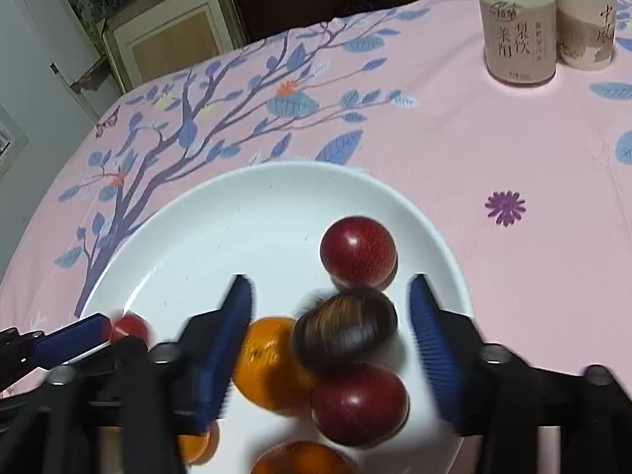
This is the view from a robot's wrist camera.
Sanity check: how long is the dark wrinkled fruit near (354,321) really?
(a) 2.8 cm
(b) 4.6 cm
b
